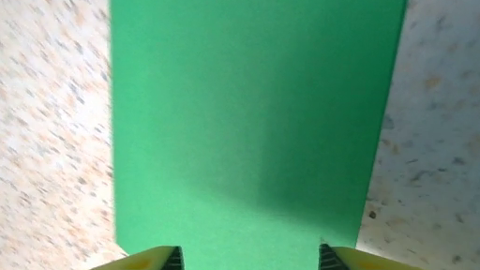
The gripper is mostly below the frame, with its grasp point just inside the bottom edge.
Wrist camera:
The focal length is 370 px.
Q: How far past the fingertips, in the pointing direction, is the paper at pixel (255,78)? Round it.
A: 3 cm
